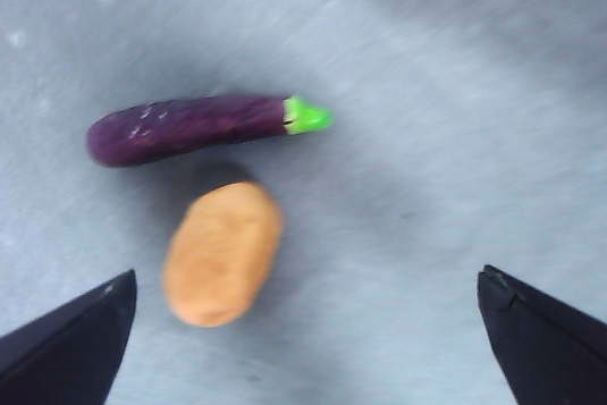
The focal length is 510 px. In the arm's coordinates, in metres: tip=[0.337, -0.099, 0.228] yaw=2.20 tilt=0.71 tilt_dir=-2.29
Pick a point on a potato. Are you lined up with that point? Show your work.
Potato: at (222, 254)
Spot straight below the gripper: (371, 329)
Offset right in the picture ≈ -0.081 m
Offset up in the picture ≈ 0.040 m
Picture right, in the arm's axes = (cos(yaw), sin(yaw)) = (cos(2.20), sin(2.20)) = (-0.589, 0.808)
Picture up, in the arm's axes = (-sin(yaw), cos(yaw)) = (-0.808, -0.589)
Move = offset right × picture right + offset up × picture up = -0.081 × (-0.589, 0.808) + 0.040 × (-0.808, -0.589) = (0.015, -0.089) m
Goal = tip + move = (0.337, -0.099) + (0.015, -0.089) = (0.352, -0.188) m
Length of the move = √(0.015² + (-0.089)²) = 0.090 m
Lined up (within 0.02 m)? 0.090 ≥ 0.02, so no
